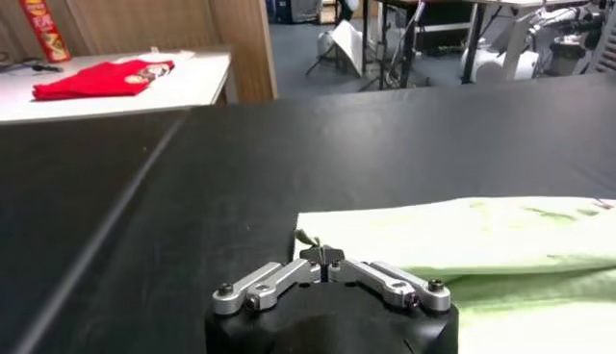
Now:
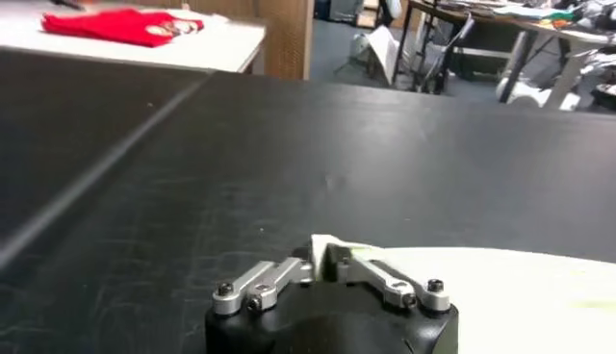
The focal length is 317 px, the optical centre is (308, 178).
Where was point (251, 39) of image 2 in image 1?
[218, 69]
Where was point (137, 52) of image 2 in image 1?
[122, 103]
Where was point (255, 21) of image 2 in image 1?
[219, 49]
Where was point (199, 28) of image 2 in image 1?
[171, 68]
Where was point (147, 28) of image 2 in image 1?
[125, 78]
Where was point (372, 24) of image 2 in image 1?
[333, 19]
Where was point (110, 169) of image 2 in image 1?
[127, 207]
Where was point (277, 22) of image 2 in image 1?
[240, 46]
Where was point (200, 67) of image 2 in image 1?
[179, 106]
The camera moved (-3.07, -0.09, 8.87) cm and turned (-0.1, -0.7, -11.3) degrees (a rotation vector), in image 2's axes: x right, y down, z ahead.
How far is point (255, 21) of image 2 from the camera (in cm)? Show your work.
Same point in image 1: (219, 49)
Lens distortion: small
Corrected for the turn = (219, 49) rotated by (0.1, 0.7, 11.3) degrees = (250, 34)
Shift in y = 34 - 21 = 13 px
Pixels from centre = 34 - 178 = -144 px
Depth = (focal length * move down - pixels from centre * move ahead) / shift = (317 * (-0.09) - (-144) * 8.87) / 13 = (-28.53 - (-1277.28)) / 13 = 1248.75 / 13 = 96.1 cm
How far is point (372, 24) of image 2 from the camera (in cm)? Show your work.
Same point in image 1: (333, 19)
Lens distortion: small
Corrected for the turn = (333, 19) rotated by (0.1, 0.7, 11.3) degrees = (368, 26)
Shift in x = 368 - 372 = -4 px, too small to triangulate
Estimated depth ≈ 521.3 cm
